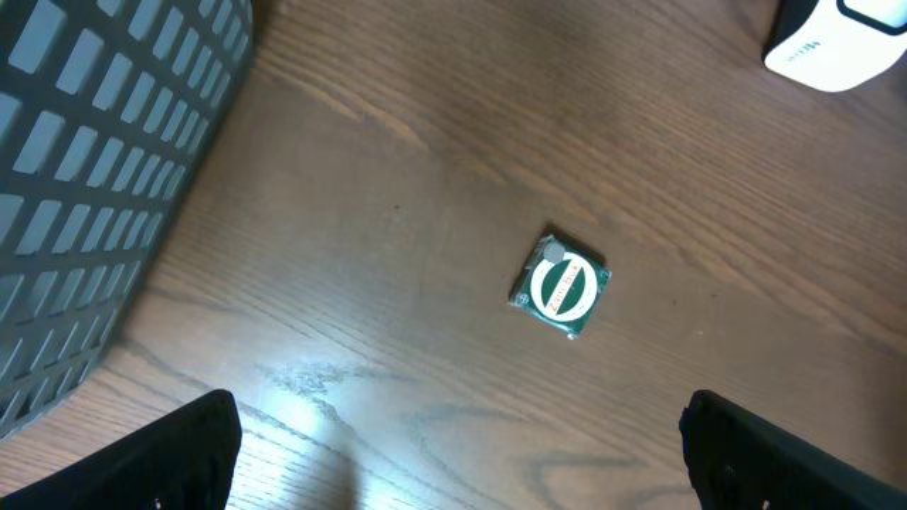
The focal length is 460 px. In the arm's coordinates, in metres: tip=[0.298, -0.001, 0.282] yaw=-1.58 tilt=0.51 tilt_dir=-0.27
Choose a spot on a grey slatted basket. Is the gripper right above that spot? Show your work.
Grey slatted basket: at (124, 70)
Going straight down, the gripper lands at: (405, 308)
Error right in the image ~ -0.137 m
Error up in the image ~ 0.123 m
Image right, in the arm's axes = (cos(yaw), sin(yaw)) = (cos(-1.58), sin(-1.58)) = (-0.009, -1.000)
Image up, in the arm's axes = (-sin(yaw), cos(yaw)) = (1.000, -0.009)
Move = error right * image right + error up * image up = -0.137 * (-0.009, -1.000) + 0.123 * (1.000, -0.009) = (0.124, 0.136) m
Target = tip + move = (0.298, -0.001) + (0.124, 0.136) = (0.422, 0.135) m
Distance to move = sqrt(0.124**2 + 0.136**2) = 0.184 m
Lined up (within 0.02 m)? 0.184 >= 0.02, so no
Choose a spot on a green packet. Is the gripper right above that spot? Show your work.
Green packet: at (559, 288)
Going straight down, the gripper lands at: (405, 308)
Error right in the image ~ 0.123 m
Error up in the image ~ 0.018 m
Image right, in the arm's axes = (cos(yaw), sin(yaw)) = (cos(-1.58), sin(-1.58)) = (-0.009, -1.000)
Image up, in the arm's axes = (-sin(yaw), cos(yaw)) = (1.000, -0.009)
Move = error right * image right + error up * image up = 0.123 * (-0.009, -1.000) + 0.018 * (1.000, -0.009) = (0.017, -0.123) m
Target = tip + move = (0.298, -0.001) + (0.017, -0.123) = (0.315, -0.124) m
Distance to move = sqrt(0.017**2 + (-0.123)**2) = 0.124 m
Lined up (within 0.02 m)? 0.124 >= 0.02, so no
